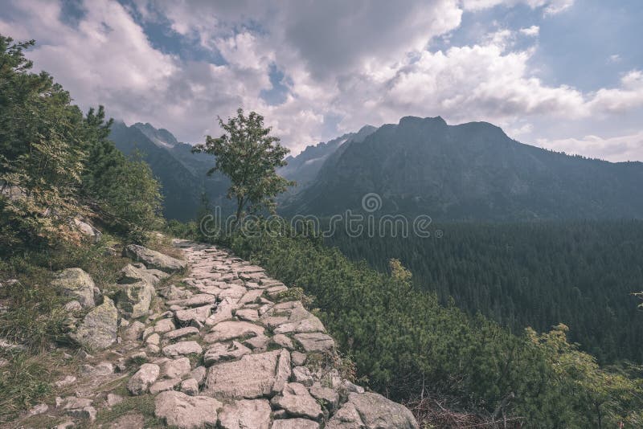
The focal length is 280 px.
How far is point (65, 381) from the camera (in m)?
4.03
